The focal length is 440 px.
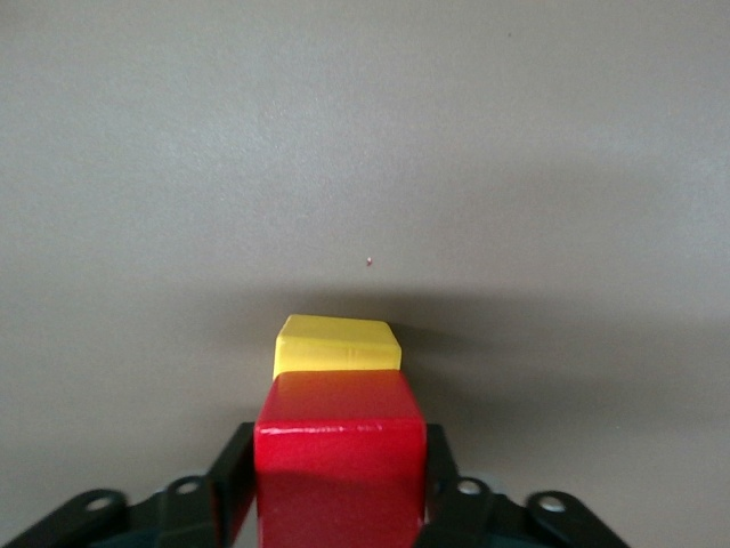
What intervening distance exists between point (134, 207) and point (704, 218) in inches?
10.70

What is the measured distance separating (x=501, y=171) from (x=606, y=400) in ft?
0.423

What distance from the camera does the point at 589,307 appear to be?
218 mm

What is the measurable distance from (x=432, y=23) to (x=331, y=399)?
0.168m

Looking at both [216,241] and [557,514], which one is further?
[216,241]

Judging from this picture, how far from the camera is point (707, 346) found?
0.226 m

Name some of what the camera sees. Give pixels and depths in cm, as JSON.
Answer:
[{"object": "deep red plain cube", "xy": [340, 458], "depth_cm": 12.0}, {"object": "bright yellow plain cube", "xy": [337, 346], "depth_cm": 16.0}]

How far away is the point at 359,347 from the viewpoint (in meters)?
0.161

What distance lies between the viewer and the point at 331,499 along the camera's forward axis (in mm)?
121

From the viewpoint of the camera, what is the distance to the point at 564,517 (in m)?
0.100

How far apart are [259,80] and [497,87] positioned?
10.8 centimetres

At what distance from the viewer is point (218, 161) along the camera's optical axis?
19.8cm

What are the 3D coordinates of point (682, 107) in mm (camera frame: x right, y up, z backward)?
(149, 81, -207)

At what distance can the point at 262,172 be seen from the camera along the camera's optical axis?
0.200m

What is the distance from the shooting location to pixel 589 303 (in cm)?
21.8

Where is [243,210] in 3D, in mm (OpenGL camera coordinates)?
(-57, 31, -202)

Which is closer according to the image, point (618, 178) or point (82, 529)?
point (82, 529)

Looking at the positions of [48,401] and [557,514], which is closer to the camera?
[557,514]
